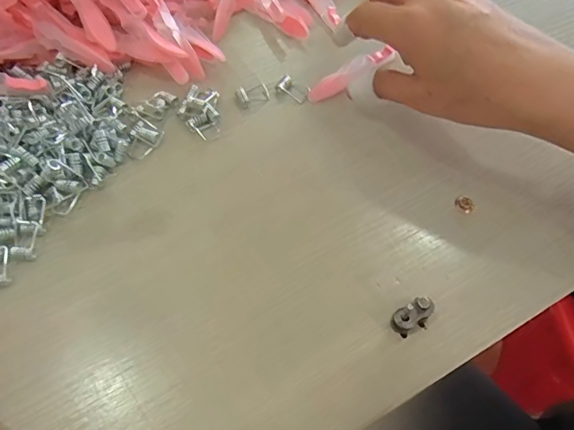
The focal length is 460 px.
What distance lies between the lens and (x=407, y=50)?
26.0 centimetres

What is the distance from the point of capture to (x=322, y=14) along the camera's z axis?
37.4 centimetres

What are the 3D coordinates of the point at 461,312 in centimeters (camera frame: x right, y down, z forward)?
(9.8, 5.5, 26.0)

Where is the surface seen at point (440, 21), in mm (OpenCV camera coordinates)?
(82, -103, 247)

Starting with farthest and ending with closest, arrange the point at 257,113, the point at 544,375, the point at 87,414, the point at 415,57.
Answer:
the point at 544,375 > the point at 257,113 > the point at 415,57 > the point at 87,414

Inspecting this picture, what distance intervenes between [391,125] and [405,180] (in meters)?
0.046

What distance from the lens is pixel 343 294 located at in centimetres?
26.4

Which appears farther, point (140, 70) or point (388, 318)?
point (140, 70)

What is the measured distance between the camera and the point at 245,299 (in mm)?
262

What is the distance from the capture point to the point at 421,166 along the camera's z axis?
0.310 metres

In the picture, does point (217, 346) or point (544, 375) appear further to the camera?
point (544, 375)

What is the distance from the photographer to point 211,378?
24.4 centimetres

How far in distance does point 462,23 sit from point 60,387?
0.284 m

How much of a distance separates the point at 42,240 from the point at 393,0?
0.255 metres

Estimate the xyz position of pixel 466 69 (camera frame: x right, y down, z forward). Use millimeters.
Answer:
(94, -77, 242)

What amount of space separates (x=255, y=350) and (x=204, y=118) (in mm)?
161

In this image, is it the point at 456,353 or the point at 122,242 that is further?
the point at 122,242

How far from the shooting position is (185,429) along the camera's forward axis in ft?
0.765

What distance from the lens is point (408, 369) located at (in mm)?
244

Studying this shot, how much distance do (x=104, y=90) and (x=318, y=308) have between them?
21.3cm

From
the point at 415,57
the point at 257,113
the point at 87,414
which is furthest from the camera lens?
the point at 257,113

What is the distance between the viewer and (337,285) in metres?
0.266

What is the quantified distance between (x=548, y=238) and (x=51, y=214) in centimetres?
31.1
